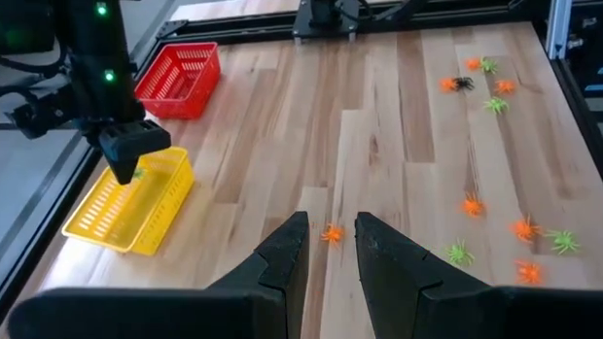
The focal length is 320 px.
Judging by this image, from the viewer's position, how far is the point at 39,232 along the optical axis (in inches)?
17.91

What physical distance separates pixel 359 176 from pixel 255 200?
0.15m

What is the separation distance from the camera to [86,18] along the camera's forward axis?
278mm

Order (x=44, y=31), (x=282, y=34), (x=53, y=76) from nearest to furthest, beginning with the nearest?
(x=44, y=31), (x=53, y=76), (x=282, y=34)

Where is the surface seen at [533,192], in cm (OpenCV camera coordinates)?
(27.8, 2.8, 37.0)

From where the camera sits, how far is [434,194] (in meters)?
0.39

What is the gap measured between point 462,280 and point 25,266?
1.852 feet

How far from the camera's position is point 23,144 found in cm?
205.0

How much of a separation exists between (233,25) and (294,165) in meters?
0.41

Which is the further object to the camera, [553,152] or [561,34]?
[561,34]

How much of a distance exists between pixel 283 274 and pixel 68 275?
49.1cm

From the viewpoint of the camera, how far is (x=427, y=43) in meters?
0.56

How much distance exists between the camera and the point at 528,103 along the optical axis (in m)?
0.45

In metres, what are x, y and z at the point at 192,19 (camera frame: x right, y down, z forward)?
(-0.259, -0.354, 0.750)

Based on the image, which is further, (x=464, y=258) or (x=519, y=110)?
(x=519, y=110)

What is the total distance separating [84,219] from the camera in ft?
1.36

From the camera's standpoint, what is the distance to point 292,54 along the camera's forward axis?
616 mm
